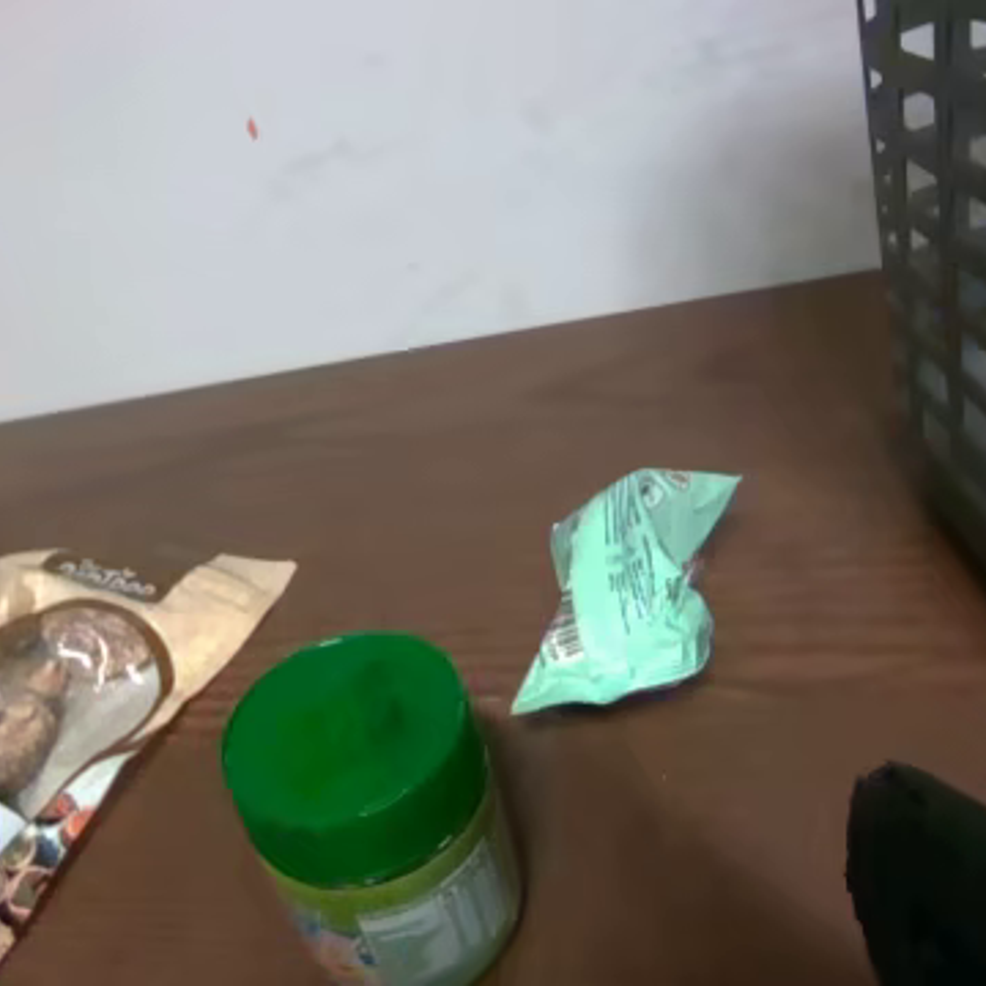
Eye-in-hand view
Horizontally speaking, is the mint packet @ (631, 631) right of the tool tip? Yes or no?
yes
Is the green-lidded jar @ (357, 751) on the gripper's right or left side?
left
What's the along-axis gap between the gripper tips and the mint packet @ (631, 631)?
17.3 cm
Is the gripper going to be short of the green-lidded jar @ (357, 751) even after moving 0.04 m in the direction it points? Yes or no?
yes
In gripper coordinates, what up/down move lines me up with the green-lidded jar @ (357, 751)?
8.2 cm down
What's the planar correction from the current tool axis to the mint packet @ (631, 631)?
7.2 cm right, 9.7 cm down
